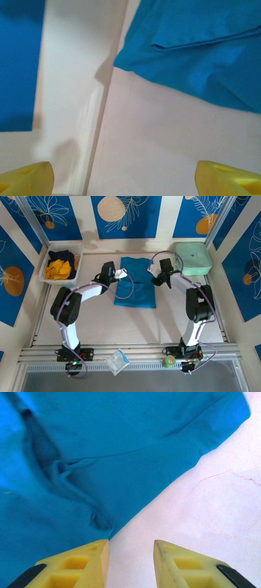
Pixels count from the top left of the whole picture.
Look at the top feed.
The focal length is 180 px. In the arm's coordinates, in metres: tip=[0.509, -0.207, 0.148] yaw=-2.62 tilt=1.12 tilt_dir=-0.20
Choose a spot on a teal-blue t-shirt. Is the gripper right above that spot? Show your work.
Teal-blue t-shirt: pixel (204, 38)
Going straight down, the gripper lands at: (241, 155)
Error right in the picture: about -0.009 m
Error up in the picture: about 0.108 m
Picture right, in the arm's axes = (cos(yaw), sin(yaw)) = (cos(-2.62), sin(-2.62)) = (-0.867, -0.498)
Picture up, in the arm's axes = (-sin(yaw), cos(yaw)) = (0.498, -0.867)
Move = error right * picture right + error up * picture up = -0.009 * (-0.867, -0.498) + 0.108 * (0.498, -0.867) = (0.062, -0.089) m
New position = tip + move = (0.509, -0.207) + (0.062, -0.089) = (0.571, -0.296) m
Distance to move = sqrt(0.062^2 + (-0.089)^2) = 0.108 m
Lined up (within 0.02 m)? 0.108 >= 0.02, so no
